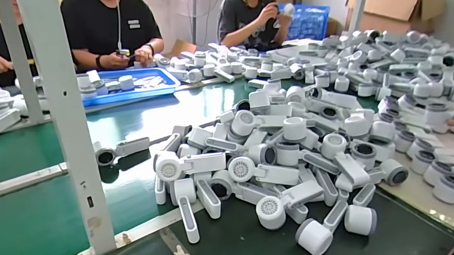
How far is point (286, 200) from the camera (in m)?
0.65
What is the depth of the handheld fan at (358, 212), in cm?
70.6
